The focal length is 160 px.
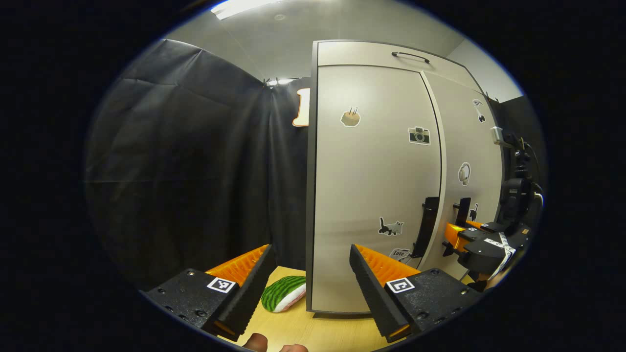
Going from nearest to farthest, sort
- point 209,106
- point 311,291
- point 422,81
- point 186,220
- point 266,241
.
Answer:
1. point 422,81
2. point 311,291
3. point 186,220
4. point 209,106
5. point 266,241

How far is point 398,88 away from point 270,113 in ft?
2.326

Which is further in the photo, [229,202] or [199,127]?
[229,202]

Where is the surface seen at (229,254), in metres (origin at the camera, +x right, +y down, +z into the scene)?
(-0.345, 0.359, 0.506)

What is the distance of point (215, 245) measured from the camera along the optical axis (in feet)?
1.501

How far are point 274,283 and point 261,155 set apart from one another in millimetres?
695

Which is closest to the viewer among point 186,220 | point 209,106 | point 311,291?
point 311,291

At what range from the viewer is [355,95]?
26.3 cm

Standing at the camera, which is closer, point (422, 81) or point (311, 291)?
point (422, 81)

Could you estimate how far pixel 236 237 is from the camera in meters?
0.558

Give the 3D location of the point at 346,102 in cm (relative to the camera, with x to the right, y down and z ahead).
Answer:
(6.5, -16.5, 26.8)

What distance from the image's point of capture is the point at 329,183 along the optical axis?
28.2 centimetres

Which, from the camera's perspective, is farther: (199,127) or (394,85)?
(199,127)

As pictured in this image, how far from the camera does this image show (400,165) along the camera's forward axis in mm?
256

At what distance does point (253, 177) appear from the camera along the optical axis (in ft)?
2.201

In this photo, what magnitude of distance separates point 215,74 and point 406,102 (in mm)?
707

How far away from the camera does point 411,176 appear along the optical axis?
0.252m

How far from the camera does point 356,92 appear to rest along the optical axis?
262mm

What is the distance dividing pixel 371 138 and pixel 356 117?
0.054 meters

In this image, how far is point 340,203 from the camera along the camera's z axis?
0.918 feet

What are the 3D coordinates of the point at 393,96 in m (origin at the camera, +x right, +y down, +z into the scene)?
(0.163, -0.188, 0.248)

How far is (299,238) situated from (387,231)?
63.2 cm

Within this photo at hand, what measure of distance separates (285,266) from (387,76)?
109.2 centimetres
